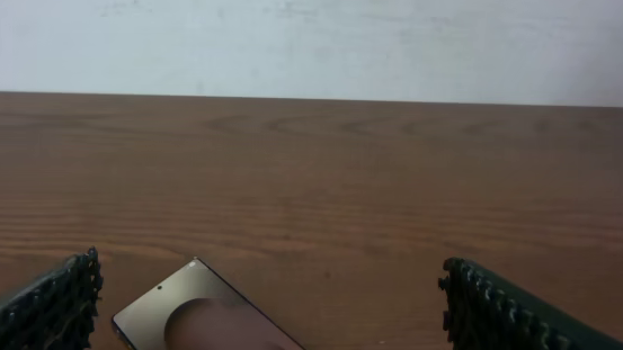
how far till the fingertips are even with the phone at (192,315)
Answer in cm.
10.6
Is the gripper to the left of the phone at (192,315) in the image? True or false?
False.
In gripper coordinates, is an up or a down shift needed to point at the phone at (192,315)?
down
